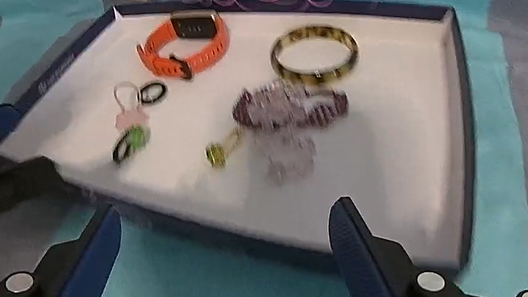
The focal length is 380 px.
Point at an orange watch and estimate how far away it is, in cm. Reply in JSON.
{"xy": [187, 23], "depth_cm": 30.4}
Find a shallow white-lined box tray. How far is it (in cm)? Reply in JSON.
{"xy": [400, 153], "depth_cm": 18.9}
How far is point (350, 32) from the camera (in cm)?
26.3
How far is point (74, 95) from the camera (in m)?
0.30
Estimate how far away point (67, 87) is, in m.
0.30
